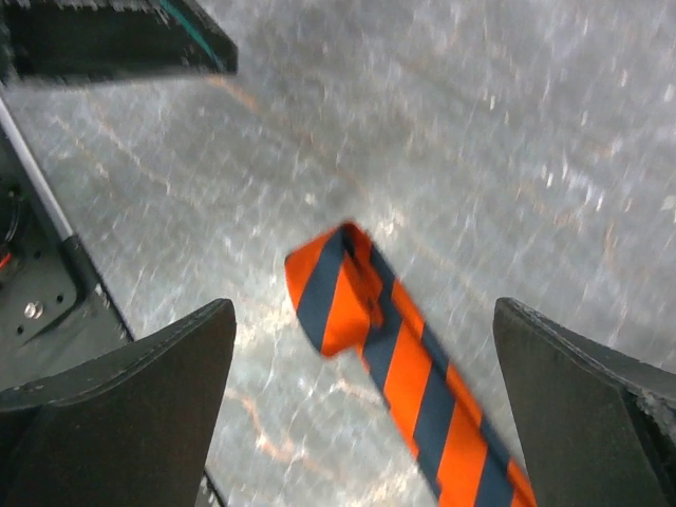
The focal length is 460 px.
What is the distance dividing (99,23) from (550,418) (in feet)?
0.58

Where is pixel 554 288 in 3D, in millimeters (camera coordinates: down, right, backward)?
(21, 127, -258)

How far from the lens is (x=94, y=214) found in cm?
35.2

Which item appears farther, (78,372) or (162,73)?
(162,73)

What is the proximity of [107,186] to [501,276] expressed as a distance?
0.951ft

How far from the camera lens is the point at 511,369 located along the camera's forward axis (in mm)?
127

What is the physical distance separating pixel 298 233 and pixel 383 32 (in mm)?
147

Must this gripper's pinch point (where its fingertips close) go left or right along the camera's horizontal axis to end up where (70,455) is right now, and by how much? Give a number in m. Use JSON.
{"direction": "left", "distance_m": 0.048}

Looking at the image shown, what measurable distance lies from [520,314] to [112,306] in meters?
0.30

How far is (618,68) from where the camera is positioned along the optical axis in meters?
0.26

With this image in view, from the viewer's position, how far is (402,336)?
0.27 m

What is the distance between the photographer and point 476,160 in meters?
0.28

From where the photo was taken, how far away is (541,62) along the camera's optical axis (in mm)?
274

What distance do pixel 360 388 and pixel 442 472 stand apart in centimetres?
6.7

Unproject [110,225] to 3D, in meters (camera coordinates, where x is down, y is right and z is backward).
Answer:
(-0.021, -0.167, -0.347)

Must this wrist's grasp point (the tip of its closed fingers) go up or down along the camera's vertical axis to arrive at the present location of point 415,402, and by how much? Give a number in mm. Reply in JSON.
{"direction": "down", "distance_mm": 69}

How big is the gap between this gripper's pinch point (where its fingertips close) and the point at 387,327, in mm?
129

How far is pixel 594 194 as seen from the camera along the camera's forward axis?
258 millimetres

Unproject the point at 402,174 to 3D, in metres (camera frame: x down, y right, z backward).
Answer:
(-0.050, 0.042, -0.291)

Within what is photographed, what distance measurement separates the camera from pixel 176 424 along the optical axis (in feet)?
0.34

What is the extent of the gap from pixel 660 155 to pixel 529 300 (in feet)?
0.37

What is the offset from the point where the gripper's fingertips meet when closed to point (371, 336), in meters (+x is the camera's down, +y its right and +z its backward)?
(0.033, 0.012, -0.126)

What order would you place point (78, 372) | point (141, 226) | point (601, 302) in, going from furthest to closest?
1. point (141, 226)
2. point (601, 302)
3. point (78, 372)

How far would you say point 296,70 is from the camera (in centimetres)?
32.0

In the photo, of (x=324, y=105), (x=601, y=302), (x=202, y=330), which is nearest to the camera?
(x=202, y=330)

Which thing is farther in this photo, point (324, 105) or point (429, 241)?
point (324, 105)

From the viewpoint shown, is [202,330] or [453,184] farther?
[453,184]
